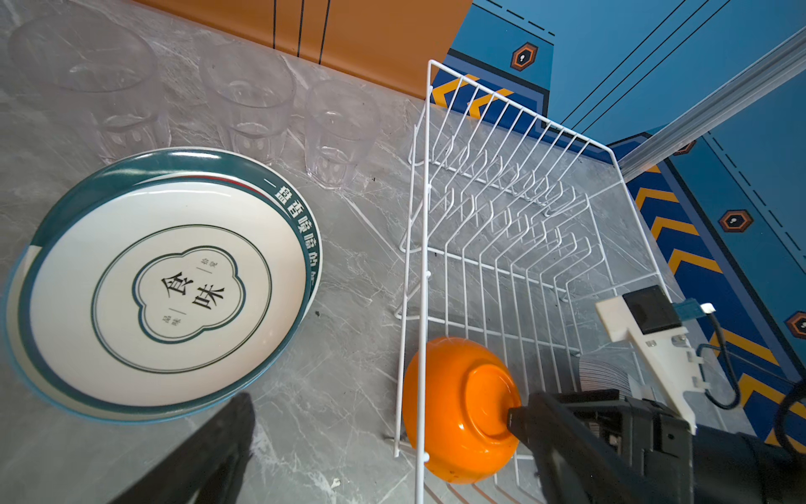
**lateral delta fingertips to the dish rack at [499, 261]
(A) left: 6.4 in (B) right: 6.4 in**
B

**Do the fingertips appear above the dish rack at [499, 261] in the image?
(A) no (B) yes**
A

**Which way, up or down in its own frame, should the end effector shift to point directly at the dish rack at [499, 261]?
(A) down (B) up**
A

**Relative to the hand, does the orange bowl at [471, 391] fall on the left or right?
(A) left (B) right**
B

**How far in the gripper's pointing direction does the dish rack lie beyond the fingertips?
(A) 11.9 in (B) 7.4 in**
A

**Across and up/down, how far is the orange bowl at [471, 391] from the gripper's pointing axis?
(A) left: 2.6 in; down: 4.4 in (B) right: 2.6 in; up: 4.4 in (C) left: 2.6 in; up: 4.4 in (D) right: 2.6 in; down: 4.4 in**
D

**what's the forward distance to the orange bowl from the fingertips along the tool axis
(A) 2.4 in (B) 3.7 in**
B

